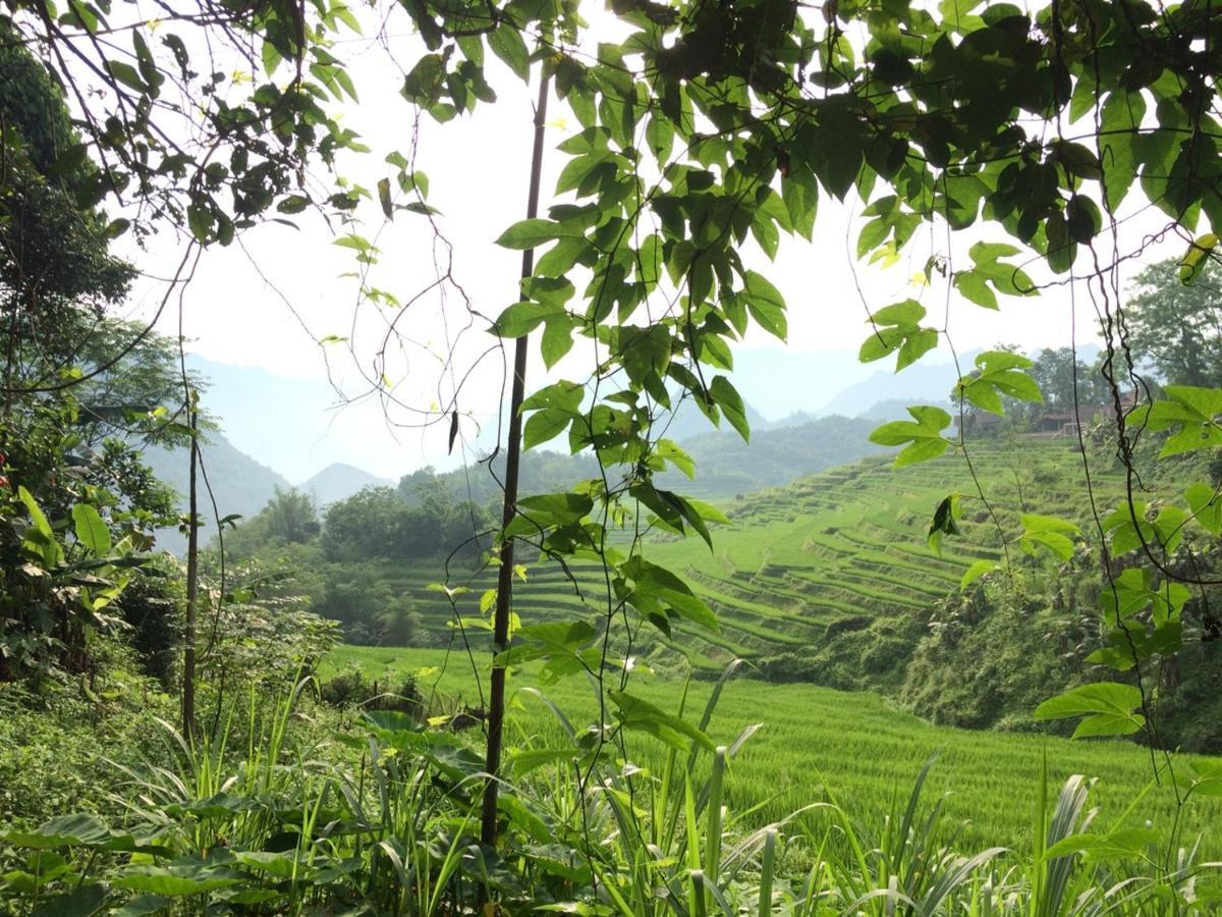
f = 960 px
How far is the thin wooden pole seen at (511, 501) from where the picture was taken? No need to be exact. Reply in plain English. Seen from the camera, the thin wooden pole seen at (511, 501) lies at a depth of 3.4 m.
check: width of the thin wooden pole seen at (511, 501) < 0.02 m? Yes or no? no
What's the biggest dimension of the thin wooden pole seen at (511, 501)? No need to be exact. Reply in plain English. The overall length of the thin wooden pole seen at (511, 501) works out to 2.7 m.
